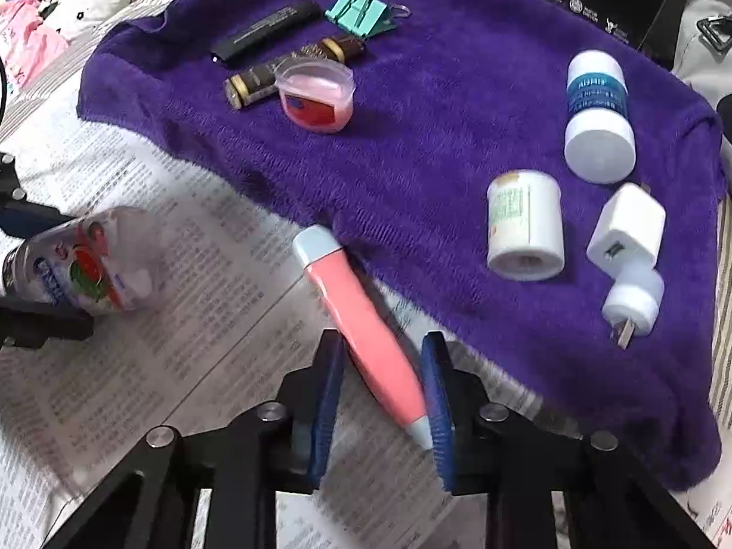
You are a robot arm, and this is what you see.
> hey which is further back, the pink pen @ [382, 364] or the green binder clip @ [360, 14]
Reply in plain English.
My answer is the green binder clip.
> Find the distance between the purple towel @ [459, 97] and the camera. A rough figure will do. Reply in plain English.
Looks like 18 centimeters.
